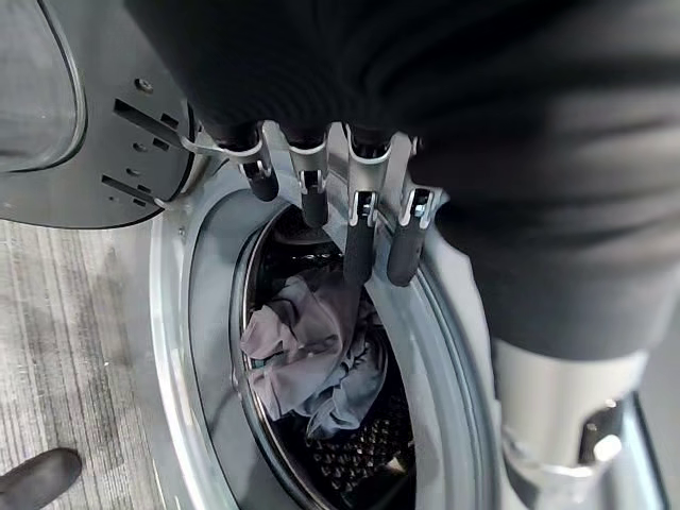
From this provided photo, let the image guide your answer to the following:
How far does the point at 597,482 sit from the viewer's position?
9.8cm

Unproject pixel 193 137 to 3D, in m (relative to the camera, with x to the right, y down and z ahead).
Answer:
(-0.103, -0.092, 0.220)

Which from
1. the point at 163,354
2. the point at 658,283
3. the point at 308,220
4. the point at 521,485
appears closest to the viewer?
the point at 658,283

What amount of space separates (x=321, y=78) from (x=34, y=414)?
614mm

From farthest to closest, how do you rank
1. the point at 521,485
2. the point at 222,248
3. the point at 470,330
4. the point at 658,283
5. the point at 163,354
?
1. the point at 163,354
2. the point at 222,248
3. the point at 470,330
4. the point at 521,485
5. the point at 658,283

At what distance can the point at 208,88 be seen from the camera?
0.073m

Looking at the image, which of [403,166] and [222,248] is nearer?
[403,166]

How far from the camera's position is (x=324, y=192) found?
0.149 meters

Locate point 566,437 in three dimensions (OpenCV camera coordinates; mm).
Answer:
(48, 36, 73)

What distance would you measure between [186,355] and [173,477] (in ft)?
0.593

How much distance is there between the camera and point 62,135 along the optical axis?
0.757 ft

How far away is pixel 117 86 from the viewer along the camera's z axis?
0.193 m

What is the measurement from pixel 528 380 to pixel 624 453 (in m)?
0.056

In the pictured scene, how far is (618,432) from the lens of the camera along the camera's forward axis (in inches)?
2.75

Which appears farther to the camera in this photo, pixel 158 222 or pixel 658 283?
pixel 158 222

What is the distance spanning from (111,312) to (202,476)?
0.323 meters

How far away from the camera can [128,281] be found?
0.496 m

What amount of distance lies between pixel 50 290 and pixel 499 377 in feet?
2.063

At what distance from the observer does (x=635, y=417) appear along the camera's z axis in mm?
96

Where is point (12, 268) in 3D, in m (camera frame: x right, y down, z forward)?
(-0.480, -0.010, 0.465)

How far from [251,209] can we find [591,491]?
25.4 centimetres

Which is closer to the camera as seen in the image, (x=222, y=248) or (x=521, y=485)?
(x=521, y=485)

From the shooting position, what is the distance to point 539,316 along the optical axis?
64 mm
